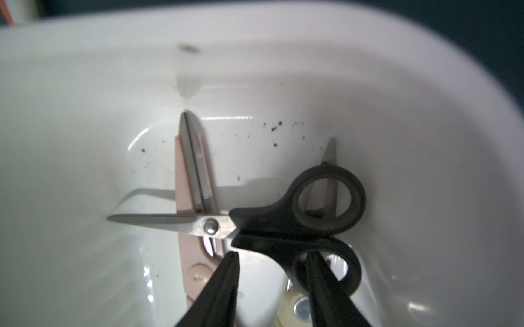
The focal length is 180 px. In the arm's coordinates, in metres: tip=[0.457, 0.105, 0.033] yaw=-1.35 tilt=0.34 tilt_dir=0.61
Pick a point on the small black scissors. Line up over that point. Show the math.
Small black scissors: pixel (283, 223)
Where the gripper would land: (276, 248)
Offset right in the image ~ 0.004 m
Offset up in the image ~ 0.026 m
Image right, in the arm's axes = (cos(yaw), sin(yaw)) = (cos(-1.35), sin(-1.35)) = (0.219, -0.976)
Image up, in the arm's axes = (-sin(yaw), cos(yaw)) = (0.976, 0.219)
Move = offset right * image right + offset up * image up = 0.004 * (0.219, -0.976) + 0.026 * (0.976, 0.219) = (0.026, 0.002) m
Target = tip + move = (0.457, 0.105) + (0.026, 0.002) = (0.483, 0.107) m
Length of the move = sqrt(0.026**2 + 0.002**2) = 0.026 m
Lined up to begin with (within 0.02 m)? 0.026 >= 0.02, so no
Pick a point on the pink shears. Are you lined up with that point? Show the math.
Pink shears: pixel (181, 181)
Where the gripper would land: (276, 248)
Offset right in the image ~ -0.050 m
Offset up in the image ~ 0.040 m
Image right, in the arm's axes = (cos(yaw), sin(yaw)) = (cos(-1.35), sin(-1.35)) = (0.219, -0.976)
Image up, in the arm's axes = (-sin(yaw), cos(yaw)) = (0.976, 0.219)
Move = offset right * image right + offset up * image up = -0.050 * (0.219, -0.976) + 0.040 * (0.976, 0.219) = (0.028, 0.058) m
Target = tip + move = (0.457, 0.105) + (0.028, 0.058) = (0.485, 0.163) m
Length of the move = sqrt(0.028**2 + 0.058**2) = 0.064 m
Lined up (within 0.02 m)? 0.064 >= 0.02, so no
